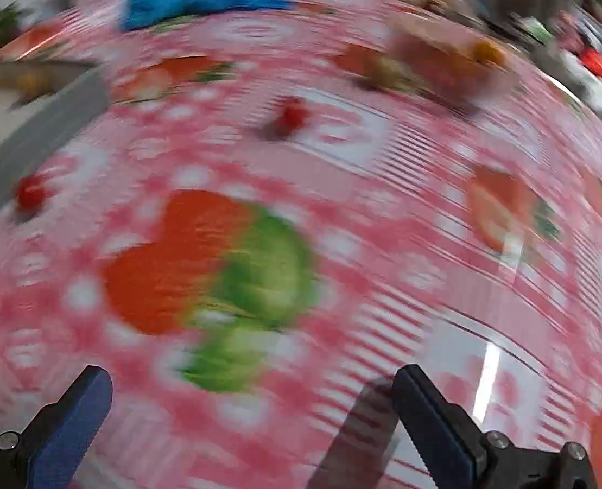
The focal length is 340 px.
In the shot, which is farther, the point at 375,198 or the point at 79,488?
the point at 375,198

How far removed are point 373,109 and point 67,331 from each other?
0.723 ft

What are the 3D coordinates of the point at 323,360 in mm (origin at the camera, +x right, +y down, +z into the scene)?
(9, 42, 116)

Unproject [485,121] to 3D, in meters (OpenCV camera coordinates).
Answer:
(0.156, -0.103, 0.235)

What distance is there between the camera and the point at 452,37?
26.0cm

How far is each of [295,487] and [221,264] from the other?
0.090 meters

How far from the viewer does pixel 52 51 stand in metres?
0.265

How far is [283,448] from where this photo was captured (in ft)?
0.316

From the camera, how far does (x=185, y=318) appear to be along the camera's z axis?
0.388 ft

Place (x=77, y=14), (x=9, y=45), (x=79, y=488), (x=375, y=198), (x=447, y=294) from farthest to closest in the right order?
(x=77, y=14) > (x=9, y=45) > (x=375, y=198) > (x=447, y=294) > (x=79, y=488)

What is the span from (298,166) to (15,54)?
14.70 inches

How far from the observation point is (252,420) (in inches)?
3.96

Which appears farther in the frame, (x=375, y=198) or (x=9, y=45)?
(x=9, y=45)

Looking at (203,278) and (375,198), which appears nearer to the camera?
(203,278)

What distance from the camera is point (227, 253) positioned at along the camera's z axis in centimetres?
13.6

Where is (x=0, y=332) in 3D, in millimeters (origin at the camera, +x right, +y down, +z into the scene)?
(-133, 37, 100)

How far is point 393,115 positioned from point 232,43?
0.540 feet

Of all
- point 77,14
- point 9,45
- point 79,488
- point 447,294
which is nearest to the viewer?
point 79,488

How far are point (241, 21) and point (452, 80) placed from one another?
229 millimetres

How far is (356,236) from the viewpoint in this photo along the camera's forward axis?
150 millimetres

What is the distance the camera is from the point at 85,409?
0.241 ft

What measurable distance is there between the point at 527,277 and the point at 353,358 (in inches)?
4.43

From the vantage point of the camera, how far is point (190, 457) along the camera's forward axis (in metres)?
0.090
